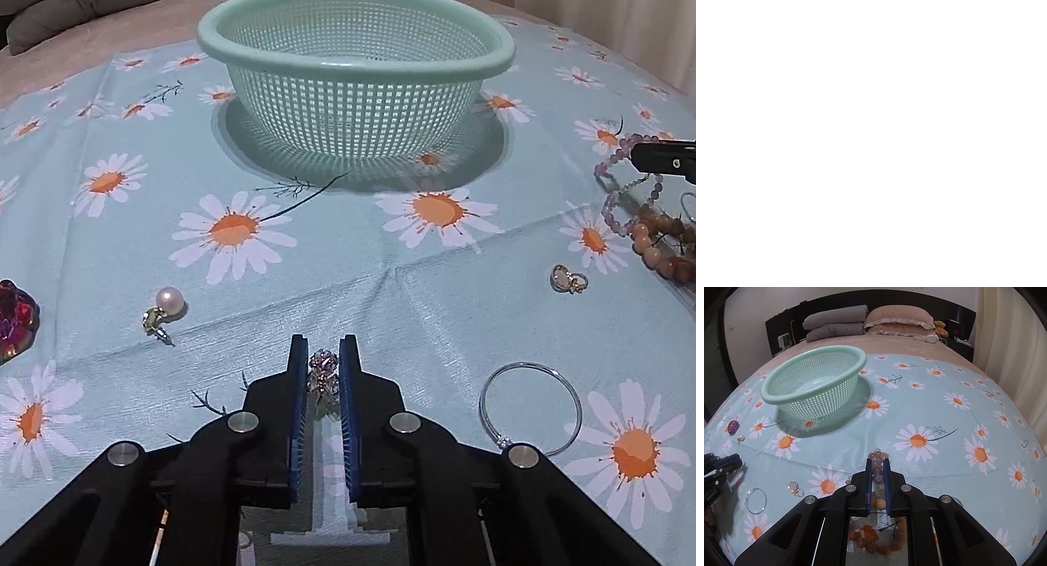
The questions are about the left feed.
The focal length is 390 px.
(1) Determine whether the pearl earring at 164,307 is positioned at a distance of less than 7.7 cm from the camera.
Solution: No.
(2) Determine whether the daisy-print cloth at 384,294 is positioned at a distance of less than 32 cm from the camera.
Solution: Yes.
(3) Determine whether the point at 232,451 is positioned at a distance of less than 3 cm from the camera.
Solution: No.
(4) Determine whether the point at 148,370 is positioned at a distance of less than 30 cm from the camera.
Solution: Yes.
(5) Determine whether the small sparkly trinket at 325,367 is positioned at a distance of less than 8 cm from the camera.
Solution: No.
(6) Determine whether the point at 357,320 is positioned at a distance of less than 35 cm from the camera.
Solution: Yes.
